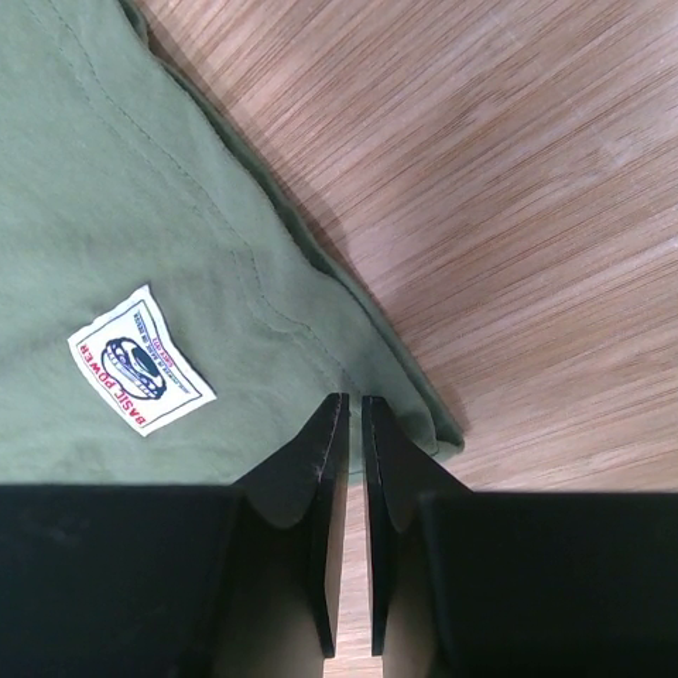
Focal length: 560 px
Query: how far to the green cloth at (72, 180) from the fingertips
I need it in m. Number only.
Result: 0.100
